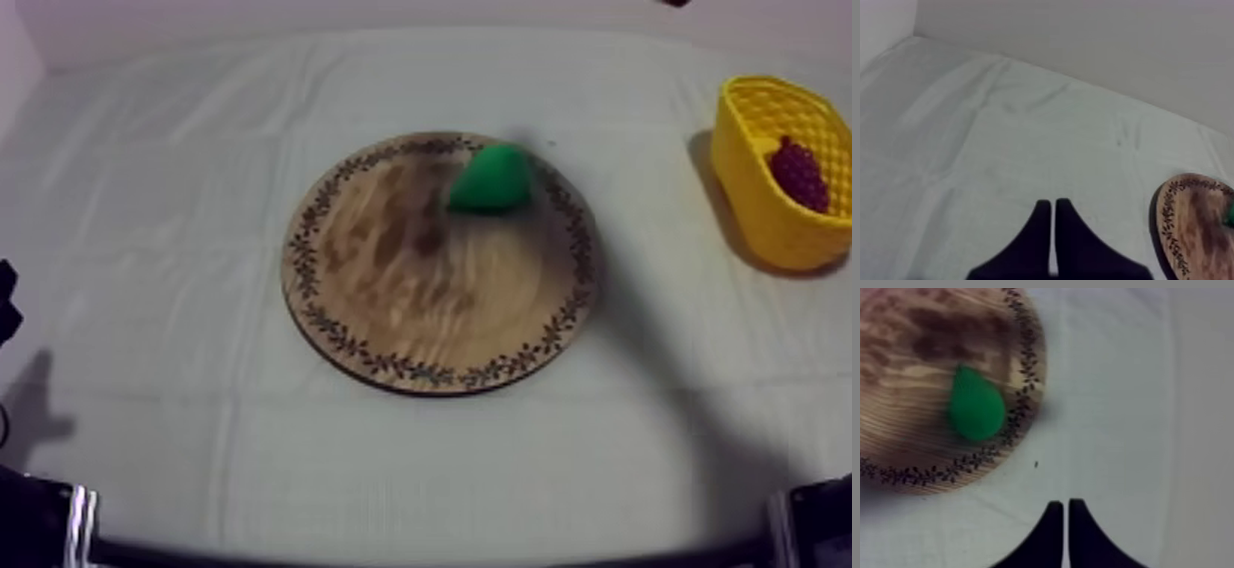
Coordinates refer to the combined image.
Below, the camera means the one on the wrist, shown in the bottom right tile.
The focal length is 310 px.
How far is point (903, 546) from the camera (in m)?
0.32
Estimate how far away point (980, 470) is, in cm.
34.4
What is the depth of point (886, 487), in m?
0.29
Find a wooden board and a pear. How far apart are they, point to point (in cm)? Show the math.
Wooden board: at (874, 367), depth: about 28.3 cm
Pear: at (974, 407), depth: about 29.5 cm
Difference in the image plane: about 13.3 cm
Depth difference = 29.5 - 28.3 = 1.2 cm
Straight-line distance = sqrt(difference in the image plane^2 + depth difference^2) = sqrt(13.3^2 + 1.2^2) = 13.4 cm
